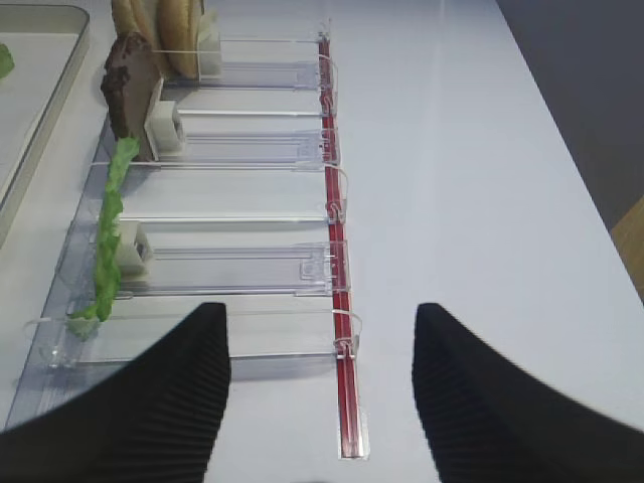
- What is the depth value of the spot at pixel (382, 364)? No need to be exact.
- Around 30 cm.
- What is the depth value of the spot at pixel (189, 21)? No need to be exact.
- Around 38 cm.
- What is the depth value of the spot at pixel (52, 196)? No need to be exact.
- Around 37 cm.
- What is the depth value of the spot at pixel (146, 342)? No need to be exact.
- Around 30 cm.
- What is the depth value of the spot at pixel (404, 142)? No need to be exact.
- Around 42 cm.
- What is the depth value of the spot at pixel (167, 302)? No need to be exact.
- Around 32 cm.
